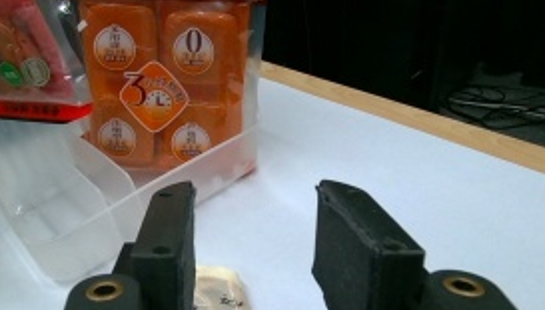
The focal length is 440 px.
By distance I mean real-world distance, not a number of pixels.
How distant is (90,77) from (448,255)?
32.0 cm

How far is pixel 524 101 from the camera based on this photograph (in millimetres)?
1941

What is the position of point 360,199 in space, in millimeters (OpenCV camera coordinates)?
(18, 9, 94)

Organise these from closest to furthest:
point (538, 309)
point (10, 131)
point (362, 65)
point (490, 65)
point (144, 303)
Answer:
point (144, 303), point (538, 309), point (10, 131), point (362, 65), point (490, 65)

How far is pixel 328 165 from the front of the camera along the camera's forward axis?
42.0 centimetres

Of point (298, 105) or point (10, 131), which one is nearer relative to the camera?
point (10, 131)

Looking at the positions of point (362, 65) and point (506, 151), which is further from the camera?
point (362, 65)

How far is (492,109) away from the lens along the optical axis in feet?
6.208

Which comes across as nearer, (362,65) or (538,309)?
(538,309)

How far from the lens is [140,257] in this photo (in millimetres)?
69

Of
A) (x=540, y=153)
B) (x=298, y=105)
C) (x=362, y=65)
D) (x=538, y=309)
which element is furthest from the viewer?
(x=362, y=65)

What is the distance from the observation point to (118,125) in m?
0.379

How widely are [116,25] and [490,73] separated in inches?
83.28

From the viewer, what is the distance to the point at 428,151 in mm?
432

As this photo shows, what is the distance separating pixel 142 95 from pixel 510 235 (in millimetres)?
309

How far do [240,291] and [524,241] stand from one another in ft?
0.677

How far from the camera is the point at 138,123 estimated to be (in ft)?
1.246

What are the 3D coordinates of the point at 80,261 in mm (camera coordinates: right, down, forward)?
(-140, 77, 298)

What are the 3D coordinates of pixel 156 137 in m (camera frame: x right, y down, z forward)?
(-0.105, -0.016, 0.384)

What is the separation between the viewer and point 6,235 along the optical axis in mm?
352

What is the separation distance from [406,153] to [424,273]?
370mm

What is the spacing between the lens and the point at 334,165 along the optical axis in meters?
0.420

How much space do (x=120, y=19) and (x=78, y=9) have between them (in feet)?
0.121
